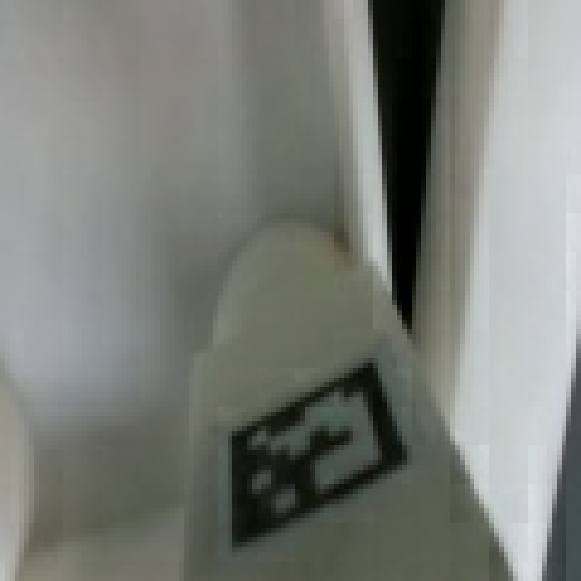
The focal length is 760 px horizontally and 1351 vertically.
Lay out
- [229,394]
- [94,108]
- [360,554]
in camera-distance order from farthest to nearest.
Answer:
[94,108]
[229,394]
[360,554]

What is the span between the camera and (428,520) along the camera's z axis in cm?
7.6

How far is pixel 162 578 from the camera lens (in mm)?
142

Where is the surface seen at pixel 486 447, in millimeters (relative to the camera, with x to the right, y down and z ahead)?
(34, 15, 132)

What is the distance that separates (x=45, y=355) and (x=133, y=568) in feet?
0.096

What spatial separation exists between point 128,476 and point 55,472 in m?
0.014

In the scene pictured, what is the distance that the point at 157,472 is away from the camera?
156 mm

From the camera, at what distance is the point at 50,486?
15.4 centimetres

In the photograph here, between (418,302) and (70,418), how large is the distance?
0.071 metres

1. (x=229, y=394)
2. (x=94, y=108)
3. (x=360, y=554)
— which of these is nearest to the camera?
(x=360, y=554)

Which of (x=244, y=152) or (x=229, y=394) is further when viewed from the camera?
(x=244, y=152)

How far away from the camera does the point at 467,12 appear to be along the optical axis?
0.134 m

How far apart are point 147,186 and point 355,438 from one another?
7.0cm

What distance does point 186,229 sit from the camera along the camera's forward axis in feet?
0.492

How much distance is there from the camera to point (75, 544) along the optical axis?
0.153m

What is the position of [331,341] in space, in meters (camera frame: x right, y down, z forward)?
(0.006, 0.004, 0.112)

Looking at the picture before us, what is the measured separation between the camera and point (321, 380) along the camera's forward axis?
105mm

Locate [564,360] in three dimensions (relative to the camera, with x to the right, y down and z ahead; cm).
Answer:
(4.7, 0.7, 13.1)

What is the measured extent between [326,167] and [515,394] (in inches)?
1.75

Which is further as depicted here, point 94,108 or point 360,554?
point 94,108

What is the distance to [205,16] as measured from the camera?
145 millimetres

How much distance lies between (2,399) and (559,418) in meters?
0.103

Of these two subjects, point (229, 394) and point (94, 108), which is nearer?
point (229, 394)
